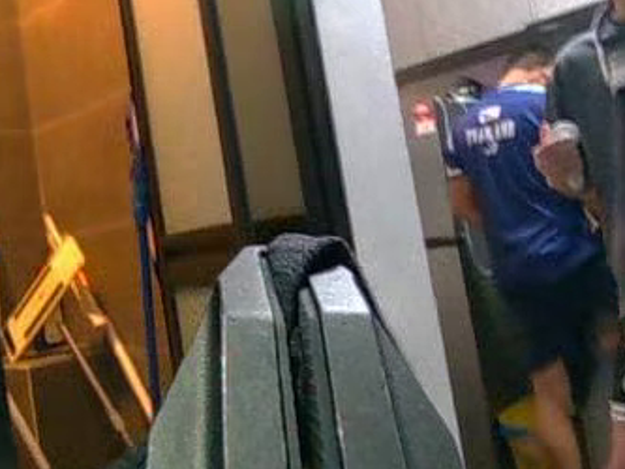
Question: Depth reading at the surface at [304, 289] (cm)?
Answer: That's 9 cm.

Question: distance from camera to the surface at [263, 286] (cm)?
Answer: About 9 cm.

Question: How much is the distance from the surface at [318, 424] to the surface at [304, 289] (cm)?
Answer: Approximately 2 cm.

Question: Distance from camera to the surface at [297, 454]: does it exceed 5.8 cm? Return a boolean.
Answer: True

